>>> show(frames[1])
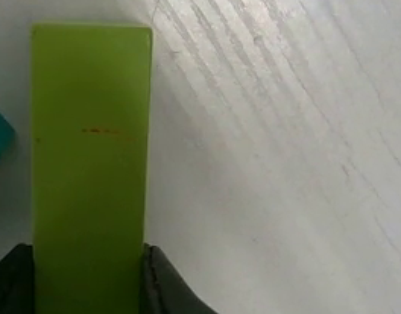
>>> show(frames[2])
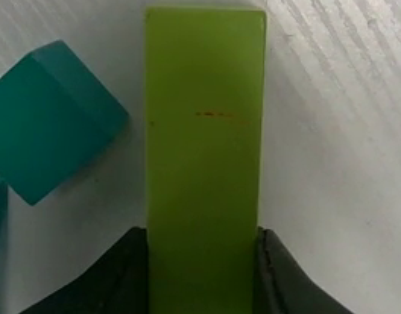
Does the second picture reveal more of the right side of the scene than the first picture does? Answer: no
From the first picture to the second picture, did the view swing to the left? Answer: yes
